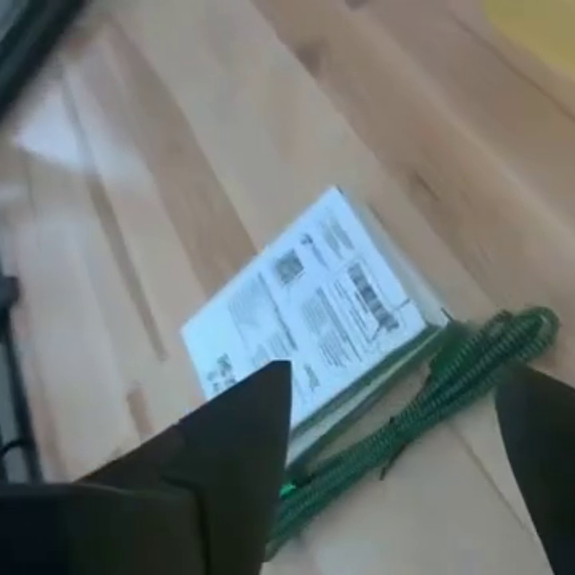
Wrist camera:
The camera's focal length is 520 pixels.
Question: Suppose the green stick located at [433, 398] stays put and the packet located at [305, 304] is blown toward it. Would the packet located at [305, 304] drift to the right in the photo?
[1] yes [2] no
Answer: 1

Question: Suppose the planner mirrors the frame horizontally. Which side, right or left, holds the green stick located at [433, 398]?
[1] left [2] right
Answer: 1

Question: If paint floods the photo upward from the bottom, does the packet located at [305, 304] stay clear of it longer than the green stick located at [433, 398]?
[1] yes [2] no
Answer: 1

